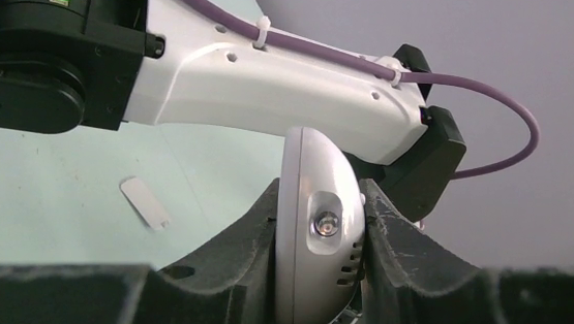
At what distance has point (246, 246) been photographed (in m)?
0.093

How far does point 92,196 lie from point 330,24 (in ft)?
2.068

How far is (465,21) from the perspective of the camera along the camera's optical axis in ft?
2.540

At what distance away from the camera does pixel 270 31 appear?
0.247 meters

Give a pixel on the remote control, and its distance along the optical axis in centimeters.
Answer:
(319,226), 9.1 centimeters

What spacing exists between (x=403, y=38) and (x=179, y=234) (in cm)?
58.0

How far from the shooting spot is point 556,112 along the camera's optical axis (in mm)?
726

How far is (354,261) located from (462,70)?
79.0cm

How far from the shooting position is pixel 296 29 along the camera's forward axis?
0.952 m

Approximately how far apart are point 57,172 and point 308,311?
0.394 metres

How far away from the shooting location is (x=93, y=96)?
21.3 cm

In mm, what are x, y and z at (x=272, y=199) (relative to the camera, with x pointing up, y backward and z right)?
(-10, -126, -4)

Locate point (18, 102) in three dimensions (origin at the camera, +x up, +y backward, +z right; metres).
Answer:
(0.025, -0.196, -0.112)

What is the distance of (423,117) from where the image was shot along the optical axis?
27.9 centimetres

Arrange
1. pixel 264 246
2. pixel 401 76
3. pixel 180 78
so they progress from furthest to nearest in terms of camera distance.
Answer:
pixel 401 76, pixel 180 78, pixel 264 246

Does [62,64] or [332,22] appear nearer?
[62,64]

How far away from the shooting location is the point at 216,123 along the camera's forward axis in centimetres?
25.3

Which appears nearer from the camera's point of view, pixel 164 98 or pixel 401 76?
pixel 164 98
